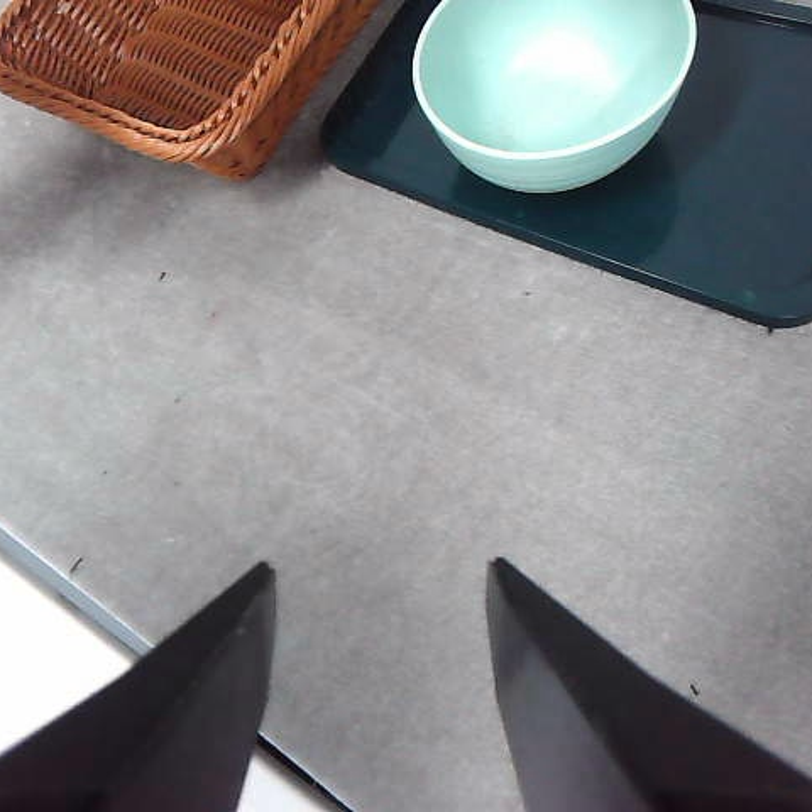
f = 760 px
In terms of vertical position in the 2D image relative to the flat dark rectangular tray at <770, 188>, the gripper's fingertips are further down.
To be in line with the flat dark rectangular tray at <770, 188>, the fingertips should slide 7 inches right.
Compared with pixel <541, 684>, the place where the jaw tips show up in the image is higher.
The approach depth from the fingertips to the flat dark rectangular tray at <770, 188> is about 10 inches.
